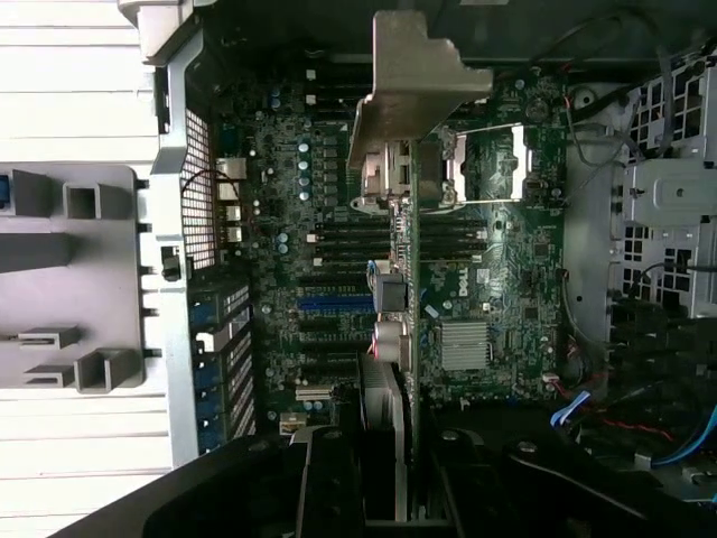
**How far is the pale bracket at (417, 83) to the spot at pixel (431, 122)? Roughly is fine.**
2 centimeters

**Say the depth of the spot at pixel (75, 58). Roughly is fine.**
39 centimeters

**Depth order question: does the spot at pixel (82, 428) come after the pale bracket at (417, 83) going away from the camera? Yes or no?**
Yes

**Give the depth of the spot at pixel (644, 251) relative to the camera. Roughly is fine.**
39 centimeters

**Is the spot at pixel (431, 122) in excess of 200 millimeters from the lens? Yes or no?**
No

